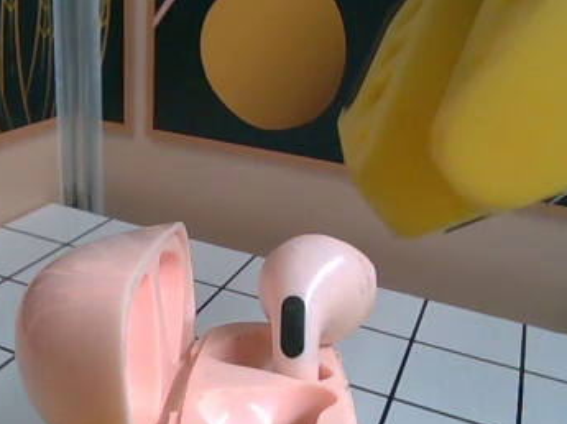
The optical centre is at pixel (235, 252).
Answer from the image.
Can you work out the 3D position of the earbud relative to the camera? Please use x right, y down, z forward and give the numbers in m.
(0.011, 0.004, 0.085)

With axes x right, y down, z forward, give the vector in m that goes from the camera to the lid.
(-0.012, 0.007, 0.062)

